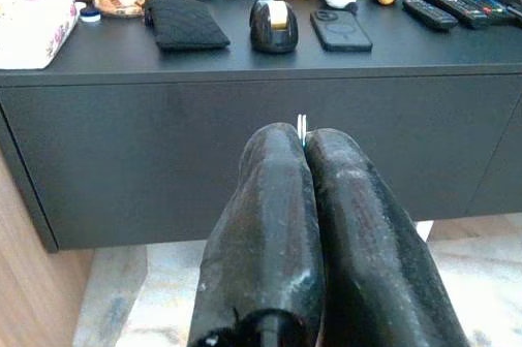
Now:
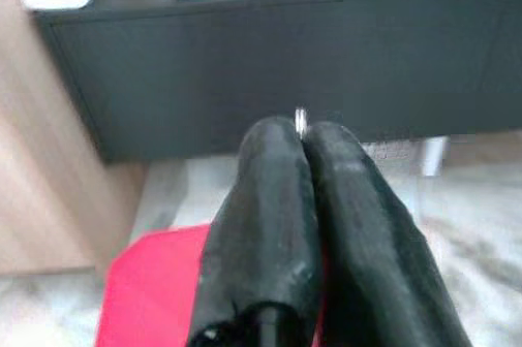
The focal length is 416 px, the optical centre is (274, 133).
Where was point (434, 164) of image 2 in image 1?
hidden
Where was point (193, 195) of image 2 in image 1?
[154, 278]
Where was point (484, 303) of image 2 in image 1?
out of view
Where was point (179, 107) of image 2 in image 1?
[153, 187]
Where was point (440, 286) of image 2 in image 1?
on the gripper
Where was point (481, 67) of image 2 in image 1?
[487, 151]
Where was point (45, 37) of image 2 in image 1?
out of view
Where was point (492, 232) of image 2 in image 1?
[485, 319]
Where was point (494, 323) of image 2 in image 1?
out of view
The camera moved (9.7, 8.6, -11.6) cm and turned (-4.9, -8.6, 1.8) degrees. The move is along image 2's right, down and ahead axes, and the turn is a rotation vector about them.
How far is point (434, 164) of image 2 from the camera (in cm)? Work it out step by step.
Match in image 1: hidden, so can't triangulate
Estimated depth: about 108.9 cm
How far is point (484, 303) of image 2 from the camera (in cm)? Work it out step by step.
Match in image 1: out of view, so can't triangulate
Estimated depth: about 85.4 cm
